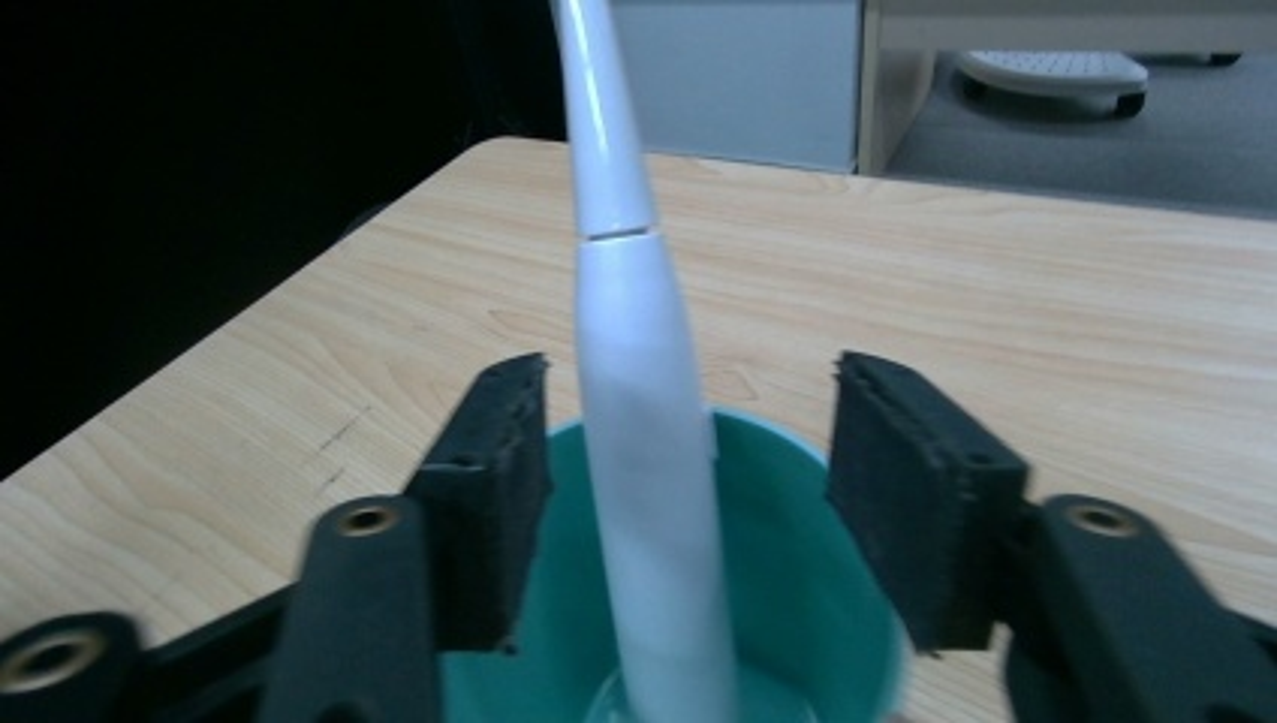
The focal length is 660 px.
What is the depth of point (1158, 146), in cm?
140.0
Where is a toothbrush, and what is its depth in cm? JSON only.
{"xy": [640, 408], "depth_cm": 13.1}
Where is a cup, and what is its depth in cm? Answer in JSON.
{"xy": [814, 600], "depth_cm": 16.8}
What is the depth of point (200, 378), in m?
0.355
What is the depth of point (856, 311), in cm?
30.2
